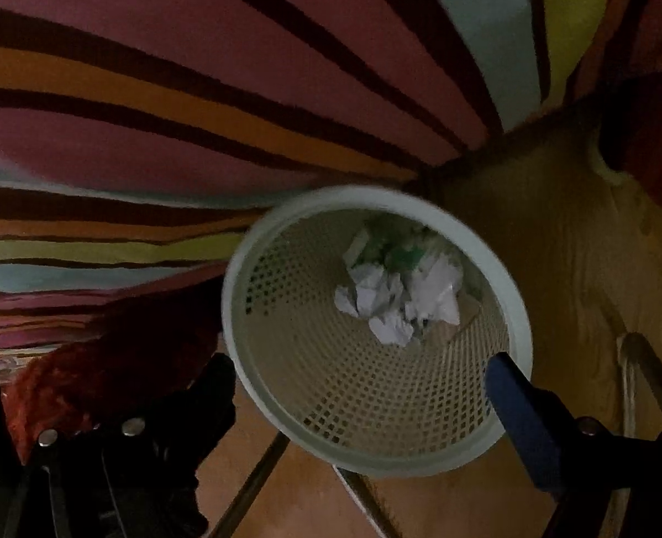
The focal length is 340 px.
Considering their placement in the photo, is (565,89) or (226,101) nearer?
(226,101)

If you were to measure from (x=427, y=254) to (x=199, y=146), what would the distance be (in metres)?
0.274

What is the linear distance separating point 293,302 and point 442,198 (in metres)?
0.226

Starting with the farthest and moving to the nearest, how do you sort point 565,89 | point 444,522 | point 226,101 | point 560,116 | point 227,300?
point 444,522 → point 560,116 → point 227,300 → point 565,89 → point 226,101

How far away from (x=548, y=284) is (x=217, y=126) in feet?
1.340

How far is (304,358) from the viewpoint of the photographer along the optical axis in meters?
0.345

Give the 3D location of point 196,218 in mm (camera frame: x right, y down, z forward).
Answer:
(-84, -31, 199)

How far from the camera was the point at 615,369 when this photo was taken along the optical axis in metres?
0.328

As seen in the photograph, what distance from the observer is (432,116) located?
0.176 meters

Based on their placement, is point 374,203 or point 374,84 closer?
point 374,84

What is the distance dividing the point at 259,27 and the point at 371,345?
365 millimetres

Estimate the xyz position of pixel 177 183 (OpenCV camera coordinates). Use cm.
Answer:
(-7.9, -4.3, 15.8)

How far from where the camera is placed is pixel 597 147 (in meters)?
0.295

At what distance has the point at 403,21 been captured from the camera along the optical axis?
0.325ft

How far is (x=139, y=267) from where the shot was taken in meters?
0.227

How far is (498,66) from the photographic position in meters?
0.137

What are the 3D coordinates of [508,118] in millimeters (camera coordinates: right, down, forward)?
(124, -108, 201)

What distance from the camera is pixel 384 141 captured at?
0.191 metres

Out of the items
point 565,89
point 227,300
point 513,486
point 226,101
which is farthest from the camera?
point 513,486

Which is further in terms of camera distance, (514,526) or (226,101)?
(514,526)

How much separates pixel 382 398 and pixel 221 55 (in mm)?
331

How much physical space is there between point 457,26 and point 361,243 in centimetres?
28.5

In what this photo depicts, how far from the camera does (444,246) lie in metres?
0.340
